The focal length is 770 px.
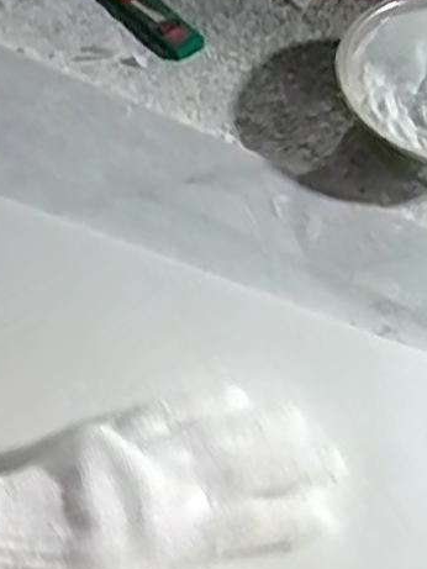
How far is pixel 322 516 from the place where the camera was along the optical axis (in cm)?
36.5

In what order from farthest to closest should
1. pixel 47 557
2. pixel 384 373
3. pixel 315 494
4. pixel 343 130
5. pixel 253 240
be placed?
pixel 343 130 → pixel 253 240 → pixel 384 373 → pixel 315 494 → pixel 47 557

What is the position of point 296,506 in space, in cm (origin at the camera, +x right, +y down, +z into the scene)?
(3.9, 10.6, 35.9)

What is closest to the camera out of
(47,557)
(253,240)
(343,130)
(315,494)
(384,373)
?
(47,557)

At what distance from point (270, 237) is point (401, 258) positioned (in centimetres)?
8.0

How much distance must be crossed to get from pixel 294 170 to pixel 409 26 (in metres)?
0.117

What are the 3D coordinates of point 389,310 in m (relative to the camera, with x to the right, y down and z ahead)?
(0.103, 0.015, 0.447)

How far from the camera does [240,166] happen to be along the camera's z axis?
0.507 meters

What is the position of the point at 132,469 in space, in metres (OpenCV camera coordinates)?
(-0.036, 0.082, 0.341)

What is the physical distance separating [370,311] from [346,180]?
103 millimetres

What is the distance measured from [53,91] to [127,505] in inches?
12.42

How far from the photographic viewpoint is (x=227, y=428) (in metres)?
0.369

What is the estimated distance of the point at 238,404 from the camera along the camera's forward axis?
382 mm

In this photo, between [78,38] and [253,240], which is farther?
[78,38]

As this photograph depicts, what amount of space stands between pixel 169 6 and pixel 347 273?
261 mm

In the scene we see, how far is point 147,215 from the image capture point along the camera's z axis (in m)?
0.485

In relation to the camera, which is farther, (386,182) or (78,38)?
(78,38)

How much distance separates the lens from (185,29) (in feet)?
1.878

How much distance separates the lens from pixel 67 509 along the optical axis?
1.073ft

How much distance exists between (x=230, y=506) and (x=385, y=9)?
347 mm

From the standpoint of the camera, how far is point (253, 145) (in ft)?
1.715

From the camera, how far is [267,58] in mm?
567

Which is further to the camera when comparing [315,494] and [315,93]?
[315,93]
